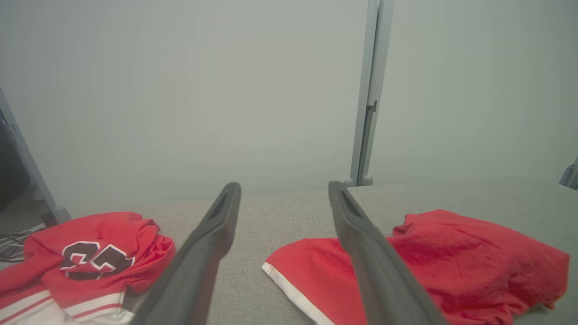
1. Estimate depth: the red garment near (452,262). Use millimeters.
Approximately 211 millimeters.
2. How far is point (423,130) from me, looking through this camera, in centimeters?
75.5 centimeters, roughly.
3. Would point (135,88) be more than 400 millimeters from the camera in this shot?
Yes
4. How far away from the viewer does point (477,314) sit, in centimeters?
About 19.0 centimeters from the camera.
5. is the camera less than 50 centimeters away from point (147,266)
Yes
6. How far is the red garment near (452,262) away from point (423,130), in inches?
About 26.2 inches.
